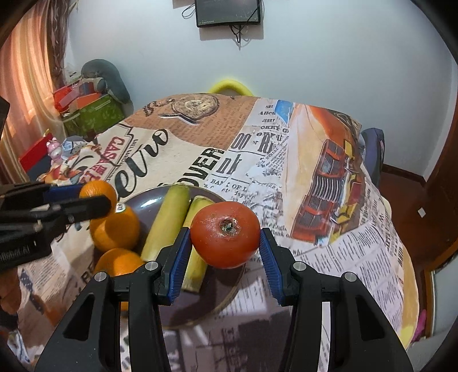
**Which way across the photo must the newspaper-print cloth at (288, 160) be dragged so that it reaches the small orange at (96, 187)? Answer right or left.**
left

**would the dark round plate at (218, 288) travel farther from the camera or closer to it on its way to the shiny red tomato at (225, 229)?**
closer

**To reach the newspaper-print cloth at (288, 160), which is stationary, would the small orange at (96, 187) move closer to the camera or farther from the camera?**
farther

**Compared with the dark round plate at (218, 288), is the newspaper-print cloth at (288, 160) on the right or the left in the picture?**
right

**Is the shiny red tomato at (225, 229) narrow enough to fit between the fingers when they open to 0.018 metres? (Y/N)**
N.

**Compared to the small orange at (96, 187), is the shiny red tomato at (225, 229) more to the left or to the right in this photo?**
right

